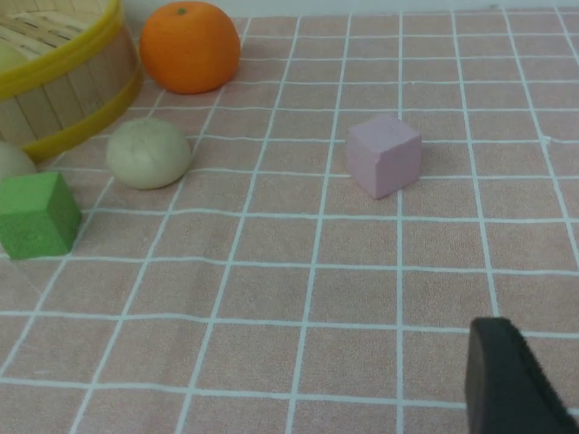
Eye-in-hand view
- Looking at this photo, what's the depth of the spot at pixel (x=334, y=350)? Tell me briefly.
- About 27.4cm from the camera.
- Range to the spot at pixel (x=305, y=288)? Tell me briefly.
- About 30.5cm from the camera.
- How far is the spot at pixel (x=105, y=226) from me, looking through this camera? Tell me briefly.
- Roughly 35.9cm from the viewpoint.
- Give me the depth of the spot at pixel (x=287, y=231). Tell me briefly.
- 34.0cm or so.
